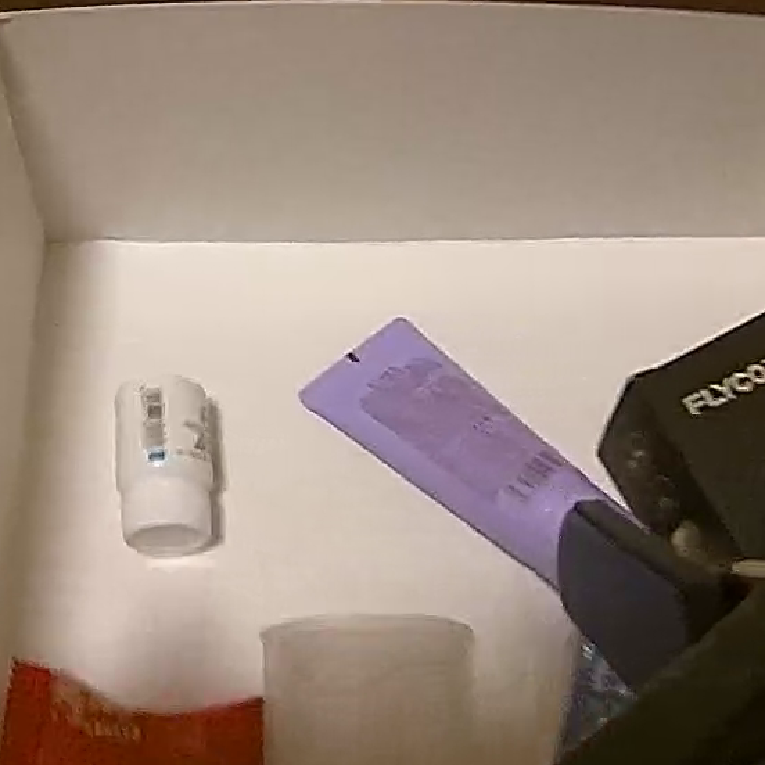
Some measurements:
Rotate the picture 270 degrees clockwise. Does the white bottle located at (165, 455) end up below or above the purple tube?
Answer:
below
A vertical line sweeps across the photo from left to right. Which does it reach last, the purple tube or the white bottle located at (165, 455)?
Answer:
the purple tube
